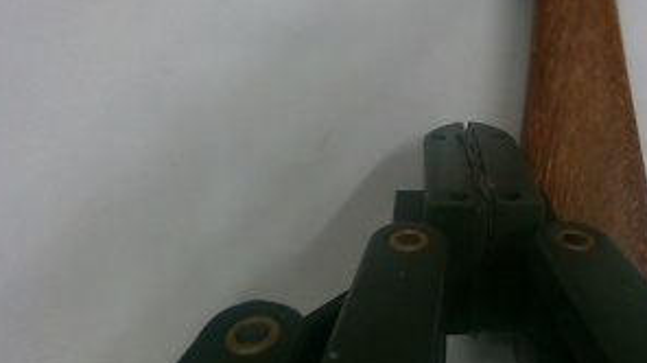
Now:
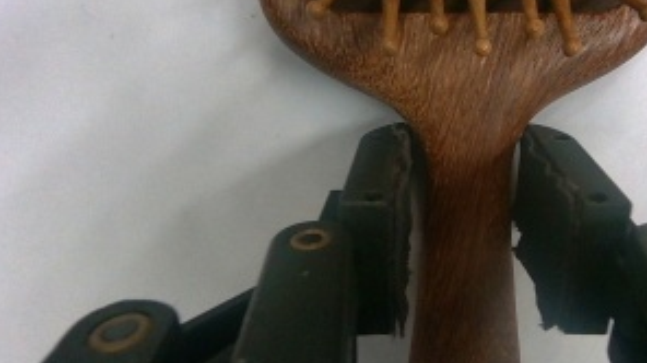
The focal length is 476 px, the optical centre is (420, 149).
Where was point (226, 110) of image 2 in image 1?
out of view
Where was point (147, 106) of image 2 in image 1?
out of view
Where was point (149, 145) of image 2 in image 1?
out of view
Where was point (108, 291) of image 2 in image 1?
[262, 128]
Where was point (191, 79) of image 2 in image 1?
out of view
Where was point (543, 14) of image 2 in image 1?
out of view
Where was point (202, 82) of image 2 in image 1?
out of view
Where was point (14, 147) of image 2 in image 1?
[193, 8]
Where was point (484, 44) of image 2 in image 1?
out of view
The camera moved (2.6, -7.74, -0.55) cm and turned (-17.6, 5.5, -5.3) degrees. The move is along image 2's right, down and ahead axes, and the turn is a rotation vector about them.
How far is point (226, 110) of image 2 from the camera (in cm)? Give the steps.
Same point in image 1: out of view, so can't triangulate
Estimated depth ≈ 10.7 cm
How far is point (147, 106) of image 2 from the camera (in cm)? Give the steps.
Same point in image 1: out of view, so can't triangulate
Estimated depth ≈ 10.6 cm
